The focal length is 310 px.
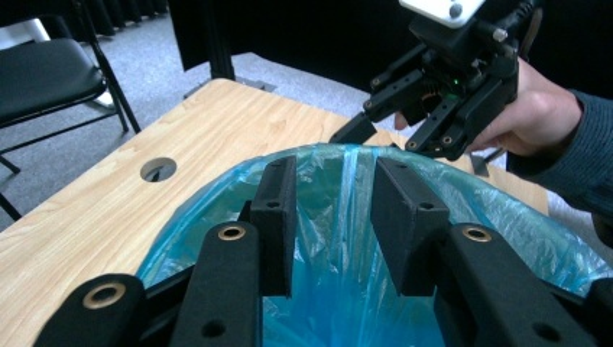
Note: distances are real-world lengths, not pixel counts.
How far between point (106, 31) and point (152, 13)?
1.240 feet

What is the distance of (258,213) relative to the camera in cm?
7.5

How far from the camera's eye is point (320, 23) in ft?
4.247

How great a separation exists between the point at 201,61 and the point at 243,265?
1.566m

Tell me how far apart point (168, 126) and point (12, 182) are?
3.665 feet

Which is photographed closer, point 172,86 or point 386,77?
point 386,77

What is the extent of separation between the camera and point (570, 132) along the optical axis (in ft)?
0.790

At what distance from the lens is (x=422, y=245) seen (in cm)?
7.6

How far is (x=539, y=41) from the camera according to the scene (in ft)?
3.176

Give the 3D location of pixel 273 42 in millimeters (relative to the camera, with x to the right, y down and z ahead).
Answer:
(-153, -614, 1466)

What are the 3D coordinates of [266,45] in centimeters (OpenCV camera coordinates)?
(-19.1, -61.4, 150.0)

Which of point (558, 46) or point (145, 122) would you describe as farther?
point (145, 122)

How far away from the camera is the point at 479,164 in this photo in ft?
1.561

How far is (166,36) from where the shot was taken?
81.27 inches

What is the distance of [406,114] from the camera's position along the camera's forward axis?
0.845 feet

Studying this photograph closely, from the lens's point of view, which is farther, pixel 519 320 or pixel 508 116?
pixel 508 116

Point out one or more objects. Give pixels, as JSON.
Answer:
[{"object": "blue liner", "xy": [340, 217]}]

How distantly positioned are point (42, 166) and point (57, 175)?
0.303ft
